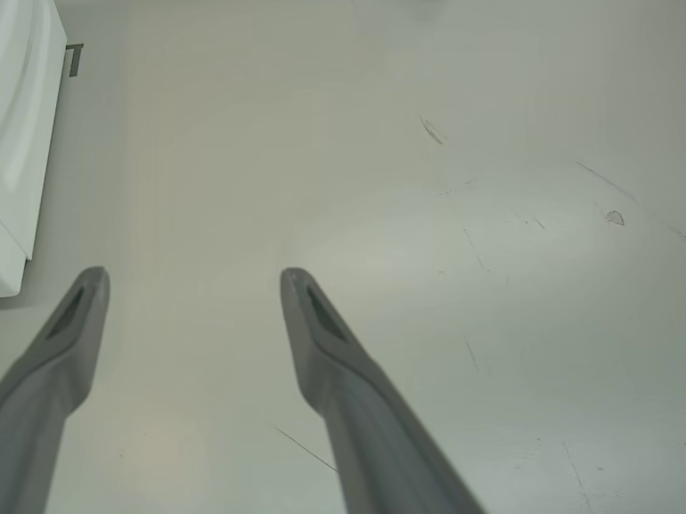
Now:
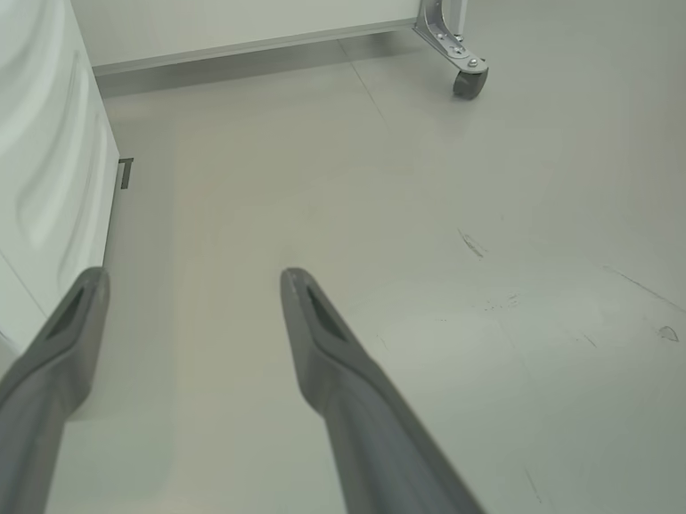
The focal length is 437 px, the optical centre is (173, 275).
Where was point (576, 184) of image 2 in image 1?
[542, 74]
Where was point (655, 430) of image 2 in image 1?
[591, 306]
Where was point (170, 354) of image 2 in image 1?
[121, 244]
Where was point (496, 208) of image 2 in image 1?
[461, 97]
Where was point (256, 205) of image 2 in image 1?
[215, 93]
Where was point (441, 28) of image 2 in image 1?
out of view
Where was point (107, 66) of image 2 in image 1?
out of view
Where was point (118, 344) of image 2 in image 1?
[67, 235]
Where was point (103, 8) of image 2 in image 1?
out of view
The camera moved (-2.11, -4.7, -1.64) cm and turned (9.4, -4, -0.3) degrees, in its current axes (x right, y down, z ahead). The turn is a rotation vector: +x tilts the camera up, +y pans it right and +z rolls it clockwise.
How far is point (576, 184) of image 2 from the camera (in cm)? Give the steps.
Match in image 1: (542, 74)
Lens distortion: too large to triangulate
Depth ≈ 57.5 cm
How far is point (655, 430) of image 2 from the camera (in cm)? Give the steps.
Match in image 1: (591, 306)
Lens distortion: too large to triangulate
Depth ≈ 36.6 cm
